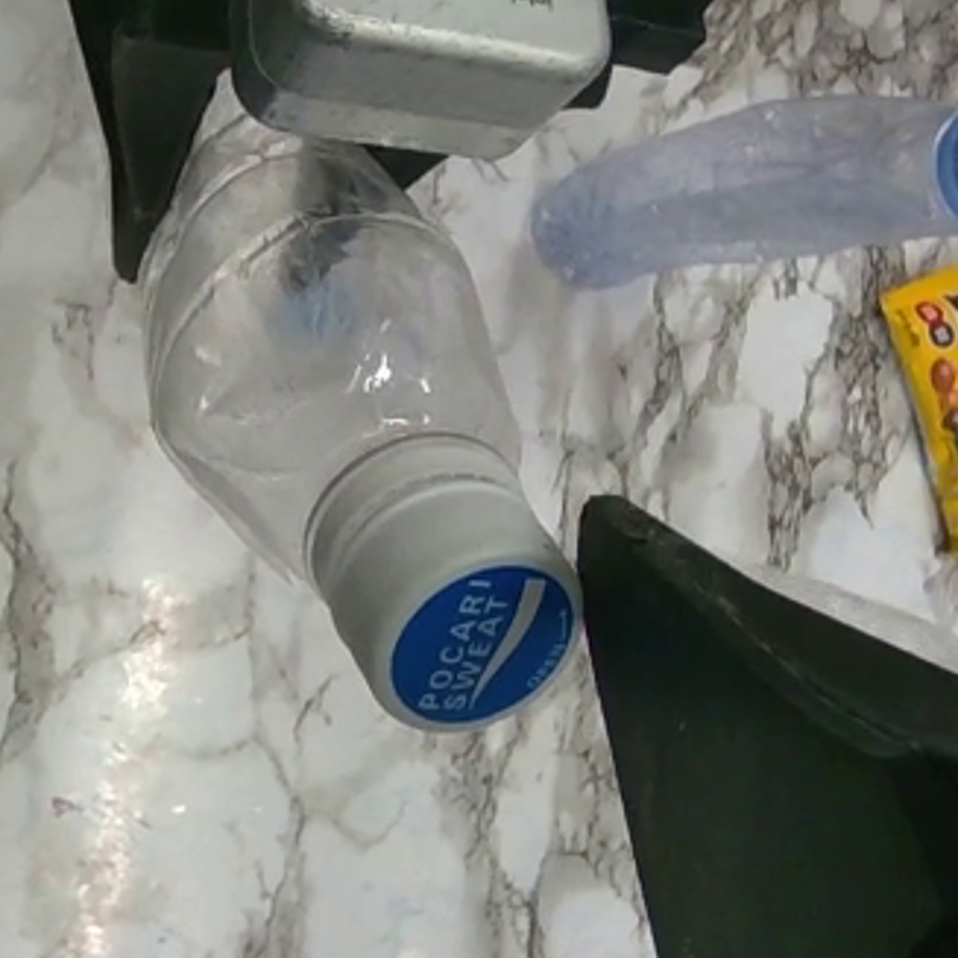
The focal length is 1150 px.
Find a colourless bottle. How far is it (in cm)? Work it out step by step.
Pixel: (309, 358)
Edge pixels: (239, 531), (481, 323)
Apparent size = sqrt((481 - 239)^2 + (531 - 323)^2) = 319 px
Real size: about 5.1 cm
Distance = focal length * real size / apparent size = 1150 * 5.1 / 319 = 18.4 cm
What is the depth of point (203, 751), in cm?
43.2
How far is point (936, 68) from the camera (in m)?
0.510
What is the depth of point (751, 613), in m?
0.100
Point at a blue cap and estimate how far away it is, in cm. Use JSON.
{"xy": [461, 634], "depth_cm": 14.0}
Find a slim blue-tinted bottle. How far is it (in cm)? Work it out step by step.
Pixel: (777, 188)
Edge pixels: (806, 96), (825, 253)
Apparent size = sqrt((825 - 806)^2 + (253 - 96)^2) = 158 px
Real size: about 4.5 cm
Distance = focal length * real size / apparent size = 1150 * 4.5 / 158 = 32.8 cm
